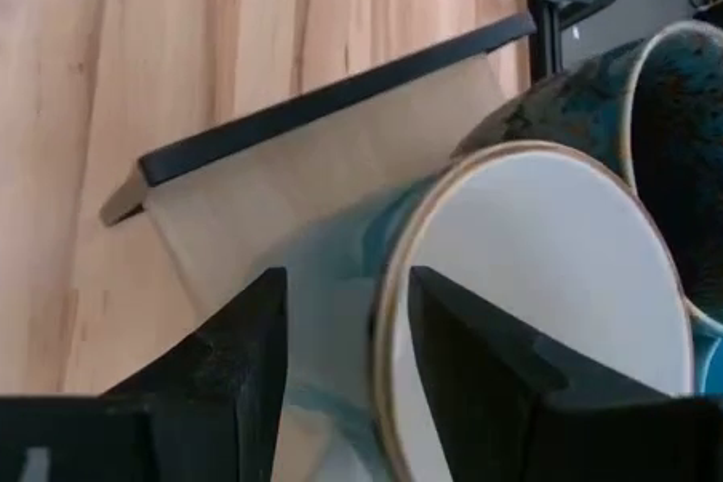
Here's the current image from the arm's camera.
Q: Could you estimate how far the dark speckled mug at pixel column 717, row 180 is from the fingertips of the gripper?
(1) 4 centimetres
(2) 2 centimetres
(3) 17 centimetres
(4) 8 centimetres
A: 3
